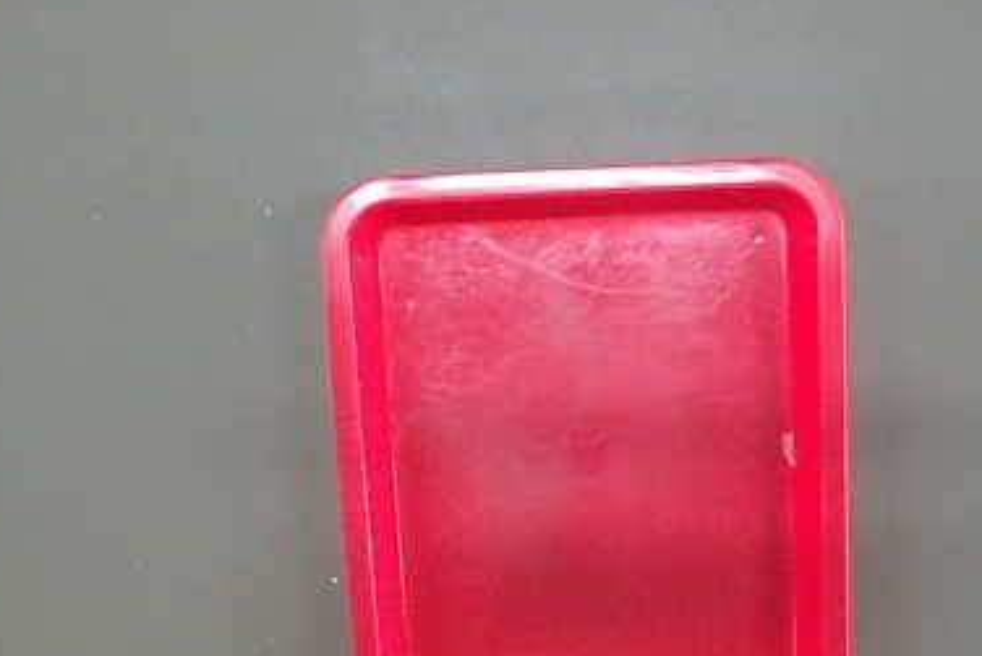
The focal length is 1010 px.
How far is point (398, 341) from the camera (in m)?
0.550
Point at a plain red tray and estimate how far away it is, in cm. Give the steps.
Pixel: (361, 495)
Edges: (339, 491), (848, 468)
Apparent span = √((848 - 339)² + (491 - 468)²) = 510 px
Physical span ≈ 27.2 cm
Depth = focal length · physical span / apparent span = 1010 · 27.2 / 510 = 53.9 cm
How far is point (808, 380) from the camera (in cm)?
54.1
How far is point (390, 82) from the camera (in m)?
0.534
